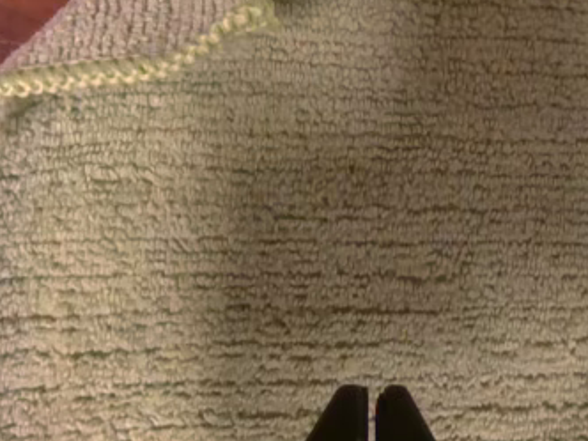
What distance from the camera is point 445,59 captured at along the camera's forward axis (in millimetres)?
122

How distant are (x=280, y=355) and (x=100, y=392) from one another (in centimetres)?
3.7

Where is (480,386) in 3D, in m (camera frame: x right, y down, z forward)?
(0.042, 0.037, 0.124)

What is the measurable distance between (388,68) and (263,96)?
0.090 feet

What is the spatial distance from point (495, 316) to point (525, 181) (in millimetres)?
31

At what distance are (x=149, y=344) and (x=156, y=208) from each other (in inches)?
1.11

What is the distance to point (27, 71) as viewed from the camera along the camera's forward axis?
11.9 cm

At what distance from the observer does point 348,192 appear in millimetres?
123

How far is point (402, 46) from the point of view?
12.1cm

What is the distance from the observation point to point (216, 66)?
0.121m

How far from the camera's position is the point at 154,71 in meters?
0.119

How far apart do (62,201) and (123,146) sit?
0.053 feet

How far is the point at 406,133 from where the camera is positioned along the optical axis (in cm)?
12.2

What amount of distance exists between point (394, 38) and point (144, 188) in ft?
0.200

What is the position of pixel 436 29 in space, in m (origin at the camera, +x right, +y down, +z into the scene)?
(0.031, -0.042, 0.121)

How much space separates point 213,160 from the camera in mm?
122

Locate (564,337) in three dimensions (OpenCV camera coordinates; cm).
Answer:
(6.1, 2.7, 12.4)

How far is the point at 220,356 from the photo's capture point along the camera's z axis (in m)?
0.124
